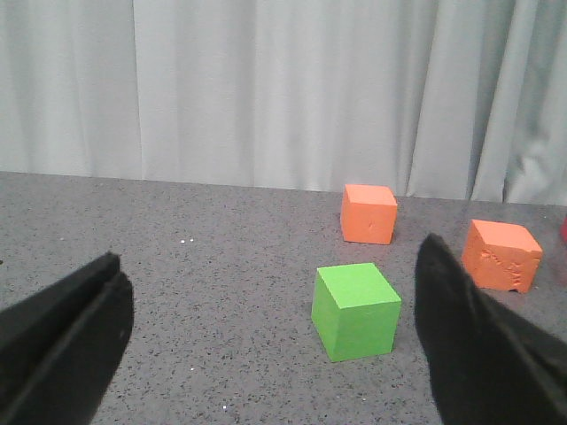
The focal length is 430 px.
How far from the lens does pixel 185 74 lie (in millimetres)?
655

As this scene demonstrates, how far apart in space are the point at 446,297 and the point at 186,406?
314mm

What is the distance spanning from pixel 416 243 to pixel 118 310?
0.551 meters

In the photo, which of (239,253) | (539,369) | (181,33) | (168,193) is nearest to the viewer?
(539,369)

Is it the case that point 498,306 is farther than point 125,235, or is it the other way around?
point 125,235

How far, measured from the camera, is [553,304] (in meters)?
0.495

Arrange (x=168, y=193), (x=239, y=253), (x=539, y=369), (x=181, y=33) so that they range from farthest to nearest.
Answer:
(x=168, y=193) → (x=181, y=33) → (x=239, y=253) → (x=539, y=369)

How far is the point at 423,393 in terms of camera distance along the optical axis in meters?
0.371

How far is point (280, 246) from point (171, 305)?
167 mm

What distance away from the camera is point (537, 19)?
0.628 m

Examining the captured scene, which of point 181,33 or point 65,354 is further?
point 181,33

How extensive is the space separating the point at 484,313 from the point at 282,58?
24.28 inches

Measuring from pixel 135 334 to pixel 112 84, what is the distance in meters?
0.406

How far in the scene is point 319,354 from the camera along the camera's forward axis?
0.403 m

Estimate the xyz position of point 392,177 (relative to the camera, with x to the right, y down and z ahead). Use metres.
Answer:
(0.181, -0.026, 0.725)

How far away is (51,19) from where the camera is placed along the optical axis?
0.629 metres

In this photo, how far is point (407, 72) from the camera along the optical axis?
0.660m

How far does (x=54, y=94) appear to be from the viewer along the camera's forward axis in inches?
26.39

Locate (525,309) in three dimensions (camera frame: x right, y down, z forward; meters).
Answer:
(0.266, 0.128, 0.482)

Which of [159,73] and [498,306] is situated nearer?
[498,306]

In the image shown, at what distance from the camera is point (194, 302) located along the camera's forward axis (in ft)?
1.499

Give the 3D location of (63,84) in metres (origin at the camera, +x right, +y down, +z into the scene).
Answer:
(-0.335, -0.164, 0.664)

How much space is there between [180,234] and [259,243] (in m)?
0.106
